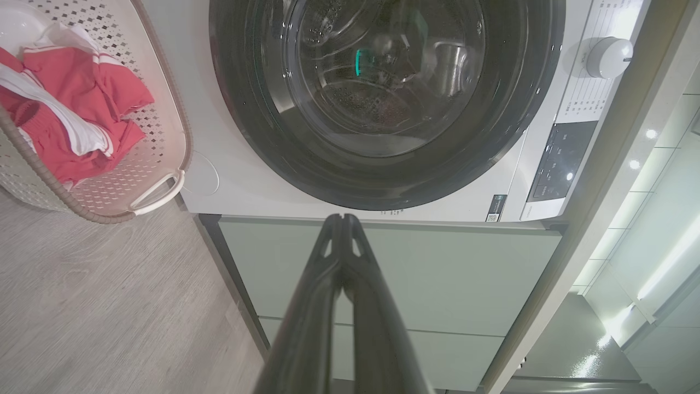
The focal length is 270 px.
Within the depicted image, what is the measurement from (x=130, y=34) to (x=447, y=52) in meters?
0.495

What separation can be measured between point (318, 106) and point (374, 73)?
0.390 ft

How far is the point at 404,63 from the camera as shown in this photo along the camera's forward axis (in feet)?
1.473

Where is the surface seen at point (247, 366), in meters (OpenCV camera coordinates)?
(-0.406, 0.624, 1.035)

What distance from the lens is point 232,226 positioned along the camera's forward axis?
69.2 centimetres

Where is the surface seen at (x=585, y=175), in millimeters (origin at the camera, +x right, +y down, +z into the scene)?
(479, -68, 528)

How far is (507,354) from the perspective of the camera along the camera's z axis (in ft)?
2.859

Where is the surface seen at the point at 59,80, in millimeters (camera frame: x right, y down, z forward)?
(-424, -188, 361)

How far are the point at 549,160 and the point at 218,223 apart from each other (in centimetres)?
75.6

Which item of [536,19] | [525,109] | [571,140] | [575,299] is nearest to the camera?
[536,19]

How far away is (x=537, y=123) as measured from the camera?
45.2 centimetres

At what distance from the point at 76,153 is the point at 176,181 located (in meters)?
0.134

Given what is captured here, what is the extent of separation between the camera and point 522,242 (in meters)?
0.607

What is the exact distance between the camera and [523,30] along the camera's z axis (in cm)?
35.7

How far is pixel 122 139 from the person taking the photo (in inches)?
16.95

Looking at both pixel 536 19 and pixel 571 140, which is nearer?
pixel 536 19

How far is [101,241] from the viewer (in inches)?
18.93

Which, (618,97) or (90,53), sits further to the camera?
(618,97)

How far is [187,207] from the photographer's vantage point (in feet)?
2.171

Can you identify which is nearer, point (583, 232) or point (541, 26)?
point (541, 26)

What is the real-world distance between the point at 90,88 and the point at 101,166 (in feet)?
0.376

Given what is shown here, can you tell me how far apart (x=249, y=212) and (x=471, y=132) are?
50.5 centimetres

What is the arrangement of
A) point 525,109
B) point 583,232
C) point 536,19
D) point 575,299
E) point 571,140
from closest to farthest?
point 536,19 < point 525,109 < point 571,140 < point 583,232 < point 575,299
